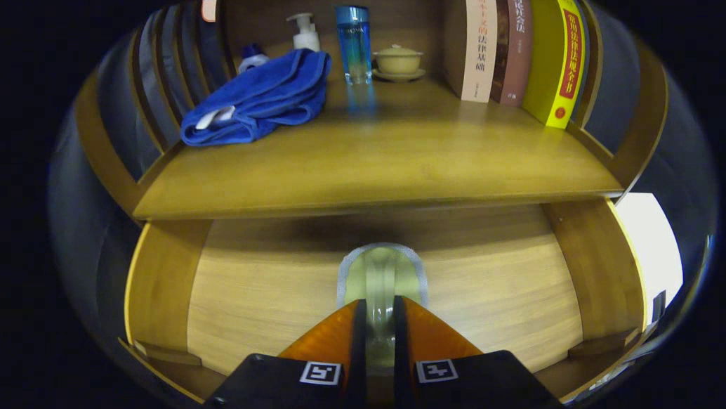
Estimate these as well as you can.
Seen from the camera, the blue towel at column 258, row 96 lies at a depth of 197 millimetres.
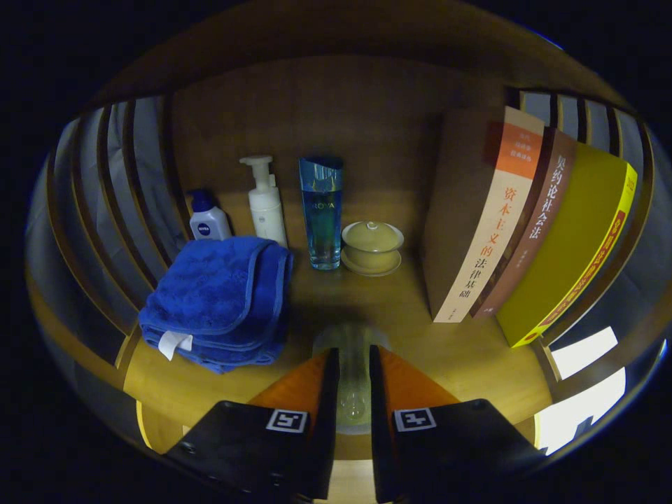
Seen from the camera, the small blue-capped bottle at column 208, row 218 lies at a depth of 306 millimetres.
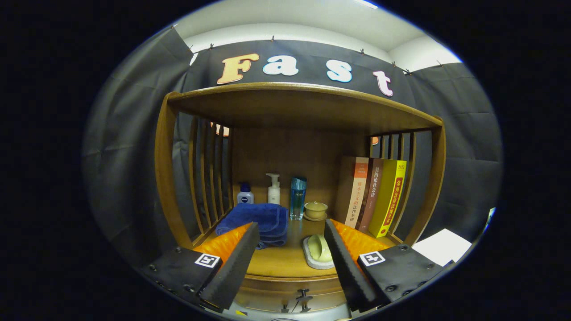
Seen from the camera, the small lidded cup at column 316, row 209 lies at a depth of 464 millimetres.
